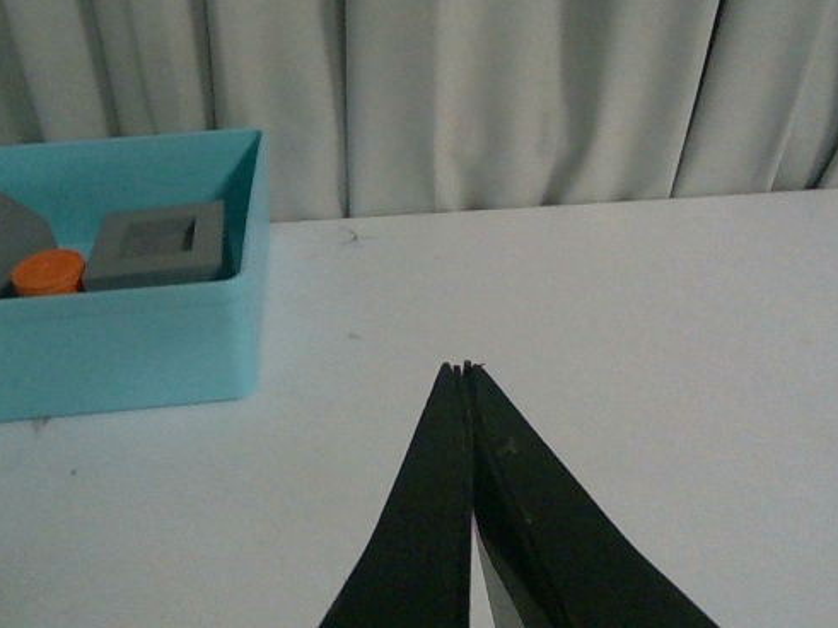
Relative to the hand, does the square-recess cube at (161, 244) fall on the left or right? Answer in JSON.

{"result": "left"}

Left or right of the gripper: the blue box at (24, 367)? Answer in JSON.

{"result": "left"}

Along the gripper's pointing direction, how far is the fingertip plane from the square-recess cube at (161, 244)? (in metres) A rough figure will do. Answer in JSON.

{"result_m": 0.33}

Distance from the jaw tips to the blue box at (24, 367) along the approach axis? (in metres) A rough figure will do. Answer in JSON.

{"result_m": 0.24}

